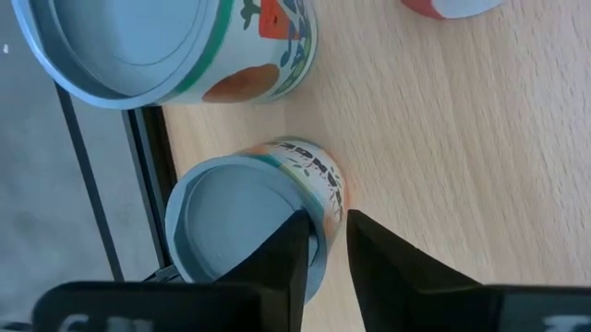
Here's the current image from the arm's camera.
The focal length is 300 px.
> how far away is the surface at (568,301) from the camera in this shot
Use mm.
about 35 mm
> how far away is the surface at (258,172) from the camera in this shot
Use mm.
about 112 mm
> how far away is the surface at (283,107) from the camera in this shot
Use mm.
about 151 mm
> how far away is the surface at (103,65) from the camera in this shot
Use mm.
about 84 mm
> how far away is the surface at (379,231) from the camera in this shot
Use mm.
about 86 mm
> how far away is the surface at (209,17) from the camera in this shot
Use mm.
about 67 mm
